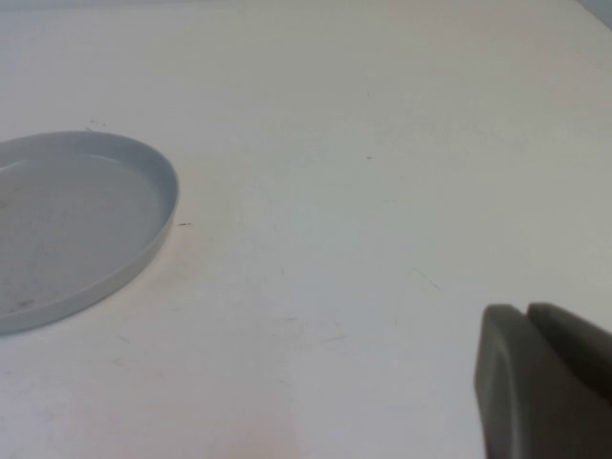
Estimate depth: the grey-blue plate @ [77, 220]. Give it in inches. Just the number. 15.0
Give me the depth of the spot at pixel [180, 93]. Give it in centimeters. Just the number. 53.0
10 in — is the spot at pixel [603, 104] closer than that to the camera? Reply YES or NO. NO
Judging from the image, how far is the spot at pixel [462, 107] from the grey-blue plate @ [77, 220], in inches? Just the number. 12.9
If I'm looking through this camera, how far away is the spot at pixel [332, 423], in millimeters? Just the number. 269
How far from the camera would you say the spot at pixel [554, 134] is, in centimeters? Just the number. 47.0
